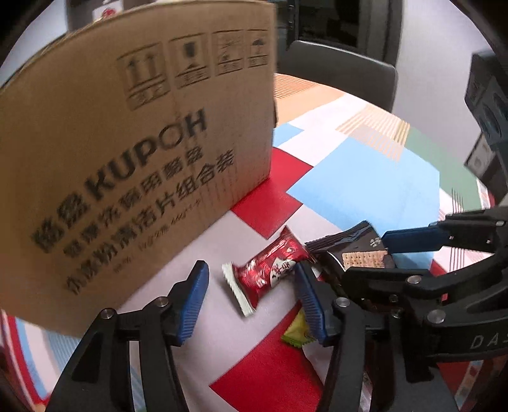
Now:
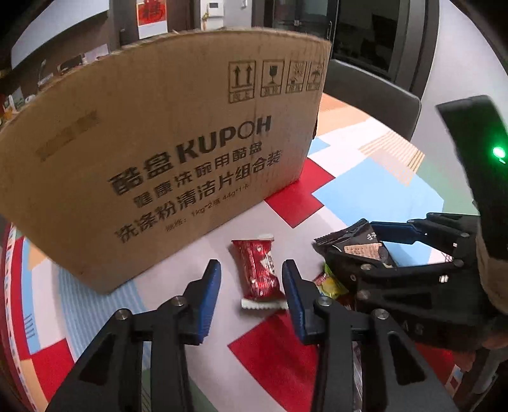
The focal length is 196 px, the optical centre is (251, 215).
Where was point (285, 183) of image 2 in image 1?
[253, 185]
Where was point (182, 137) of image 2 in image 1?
[87, 170]
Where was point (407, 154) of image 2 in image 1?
[391, 127]
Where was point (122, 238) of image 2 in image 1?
[72, 291]
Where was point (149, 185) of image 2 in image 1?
[73, 233]
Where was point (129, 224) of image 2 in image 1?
[73, 276]
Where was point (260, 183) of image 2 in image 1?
[216, 193]
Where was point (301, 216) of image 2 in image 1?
[276, 222]
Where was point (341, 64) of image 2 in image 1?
[306, 44]
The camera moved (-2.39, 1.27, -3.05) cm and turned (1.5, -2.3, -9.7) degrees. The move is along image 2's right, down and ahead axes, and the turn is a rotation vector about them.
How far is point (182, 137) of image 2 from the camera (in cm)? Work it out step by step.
In image 1: (87, 170)
Lens distortion: too large to triangulate
Depth ≈ 8.8 cm
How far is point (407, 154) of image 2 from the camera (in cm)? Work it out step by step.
In image 1: (391, 127)
Lens distortion: too large to triangulate
Depth ≈ 28.8 cm
